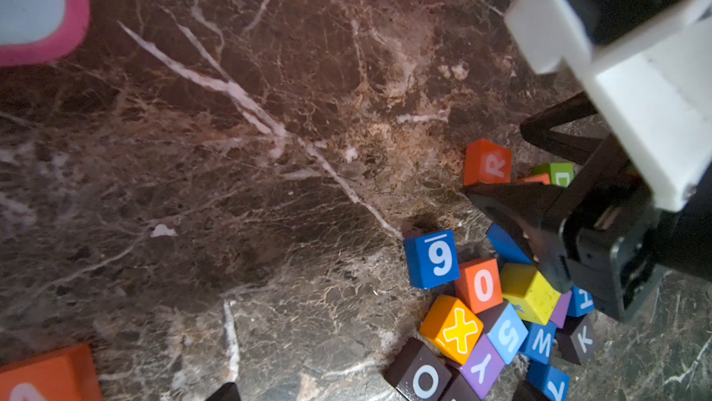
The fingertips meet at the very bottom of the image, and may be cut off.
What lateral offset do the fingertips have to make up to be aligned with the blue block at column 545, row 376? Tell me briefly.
From here, 5 in right.
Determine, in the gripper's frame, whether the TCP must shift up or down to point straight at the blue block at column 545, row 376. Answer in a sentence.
Move the gripper down.
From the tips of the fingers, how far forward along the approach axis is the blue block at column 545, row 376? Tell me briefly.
About 3 in, forward only.
